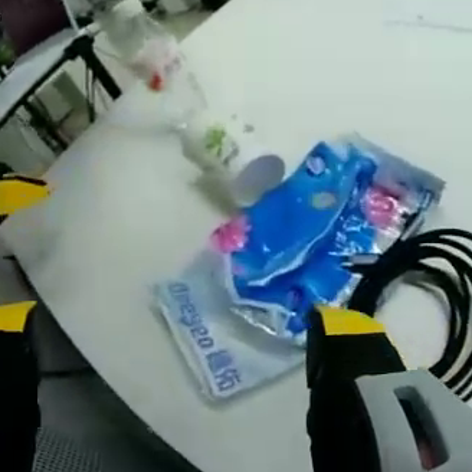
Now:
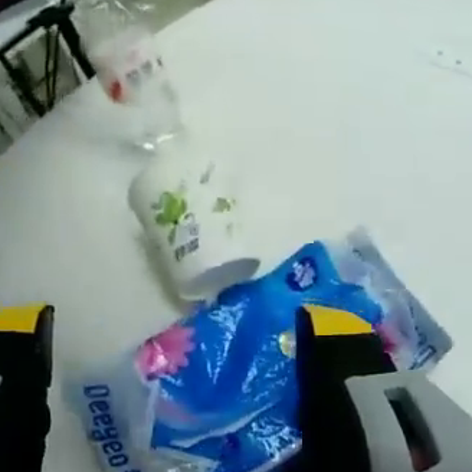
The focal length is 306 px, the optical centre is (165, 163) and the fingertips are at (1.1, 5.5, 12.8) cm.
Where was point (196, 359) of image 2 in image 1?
[254, 234]
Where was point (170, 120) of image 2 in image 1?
[199, 102]
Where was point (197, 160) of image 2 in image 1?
[226, 107]
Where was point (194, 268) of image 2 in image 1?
[239, 166]
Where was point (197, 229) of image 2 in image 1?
[235, 142]
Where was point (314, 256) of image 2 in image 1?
[322, 151]
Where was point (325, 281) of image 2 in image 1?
[333, 165]
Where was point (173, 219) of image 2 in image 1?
[218, 141]
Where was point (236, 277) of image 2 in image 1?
[270, 183]
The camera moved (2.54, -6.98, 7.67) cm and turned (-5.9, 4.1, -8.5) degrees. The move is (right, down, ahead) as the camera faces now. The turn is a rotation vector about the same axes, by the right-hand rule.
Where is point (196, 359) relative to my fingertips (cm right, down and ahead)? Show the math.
Match in image 1: (254, 234)
Lens distortion: too large to triangulate
Estimated depth ≈ 14.0 cm
Right of the camera ≈ 1.7 cm
Down from the camera ≈ 10.6 cm
Offset = (right, down, depth) - fingertips = (1.7, 10.6, 14.0) - (1.1, 5.5, 12.8) = (0.6, 5.1, 1.2) cm
Between the fingers? no
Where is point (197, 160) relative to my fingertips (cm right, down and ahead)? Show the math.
Match in image 1: (226, 107)
Lens distortion: small
Without the rotation = (226, 107) rotated by (5.9, -4.1, 8.5) degrees = (215, 83)
Parallax in y = 83 - 160 = -77 px
Pixels from centre = 83 - 163 = -80 px
Depth = (focal length × move down - pixels from centre × move ahead) / parallax = (306 × (-6.98) - (-80) × 7.67) / (-77) = (-2135.88 - (-613.6)) / (-77) = -1522.28 / (-77) = 19.8 cm
Right of the camera = (x - centre x) × depth / focal length = (197 - 165) × 19.8 / 306 = 2.1 cm
Down from the camera = (y - centre y) × depth / focal length = (160 - 163) × 19.8 / 306 = -0.2 cm
Offset = (right, down, depth) - fingertips = (2.1, -0.2, 19.8) - (1.1, 5.5, 12.8) = (1.0, -5.7, 7.0) cm
Between the fingers? no
